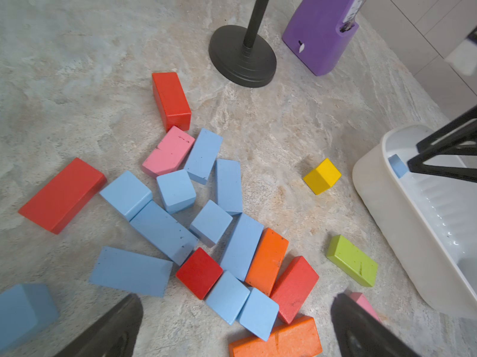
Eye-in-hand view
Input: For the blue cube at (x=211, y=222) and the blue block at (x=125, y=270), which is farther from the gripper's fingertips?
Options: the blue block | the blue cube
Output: the blue block
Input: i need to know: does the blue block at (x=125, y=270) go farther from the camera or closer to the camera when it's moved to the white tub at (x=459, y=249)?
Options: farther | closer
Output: farther
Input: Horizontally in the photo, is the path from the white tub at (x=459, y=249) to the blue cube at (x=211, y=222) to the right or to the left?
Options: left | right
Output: left
